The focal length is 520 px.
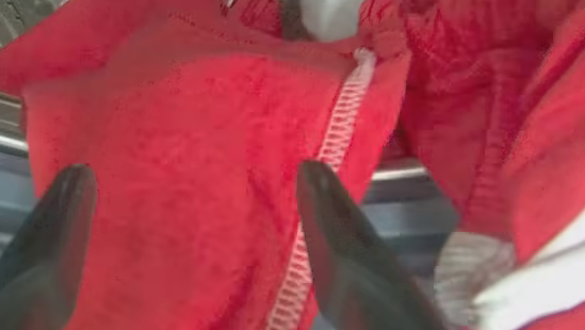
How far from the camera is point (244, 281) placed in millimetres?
142

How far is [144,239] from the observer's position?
0.141 metres

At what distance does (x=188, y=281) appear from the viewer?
0.458 feet

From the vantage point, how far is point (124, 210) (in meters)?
0.141

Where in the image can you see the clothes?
(175, 92)

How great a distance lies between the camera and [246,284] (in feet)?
0.465

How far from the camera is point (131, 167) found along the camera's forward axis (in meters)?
0.140

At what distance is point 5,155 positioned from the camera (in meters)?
0.167
